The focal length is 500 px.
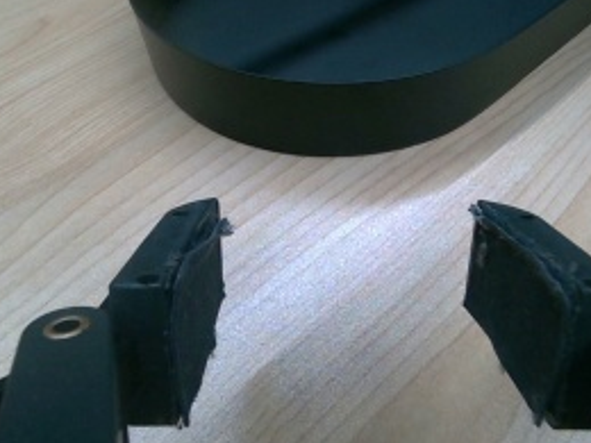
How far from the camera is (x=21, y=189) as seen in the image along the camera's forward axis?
16.0 cm

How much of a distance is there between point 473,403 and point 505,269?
0.153 feet

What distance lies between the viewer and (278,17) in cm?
20.3

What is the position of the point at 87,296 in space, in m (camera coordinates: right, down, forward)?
(-0.057, 0.021, 0.137)

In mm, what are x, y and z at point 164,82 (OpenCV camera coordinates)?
(-46, -49, 174)

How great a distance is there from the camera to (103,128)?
174 mm

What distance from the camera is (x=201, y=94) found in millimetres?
156

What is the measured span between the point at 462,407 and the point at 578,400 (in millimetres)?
47

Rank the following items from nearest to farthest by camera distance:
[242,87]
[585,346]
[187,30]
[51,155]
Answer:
[585,346] < [242,87] < [51,155] < [187,30]

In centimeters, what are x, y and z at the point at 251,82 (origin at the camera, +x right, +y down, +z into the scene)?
(-1.3, -4.0, 14.1)

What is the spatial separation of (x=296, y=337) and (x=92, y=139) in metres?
0.102

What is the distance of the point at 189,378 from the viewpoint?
0.079 meters

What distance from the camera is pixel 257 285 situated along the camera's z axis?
0.447ft

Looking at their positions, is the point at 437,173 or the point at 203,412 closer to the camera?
the point at 203,412

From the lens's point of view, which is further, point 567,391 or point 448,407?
point 448,407

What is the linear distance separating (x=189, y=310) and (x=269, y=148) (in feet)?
0.301

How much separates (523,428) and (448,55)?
13.2cm

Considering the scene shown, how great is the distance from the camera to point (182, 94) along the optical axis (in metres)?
0.165

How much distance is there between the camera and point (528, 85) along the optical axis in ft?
0.575

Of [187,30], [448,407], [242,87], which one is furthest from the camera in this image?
[187,30]

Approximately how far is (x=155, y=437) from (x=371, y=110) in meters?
0.103

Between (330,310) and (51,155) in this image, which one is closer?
(330,310)

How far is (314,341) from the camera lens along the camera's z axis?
0.126m
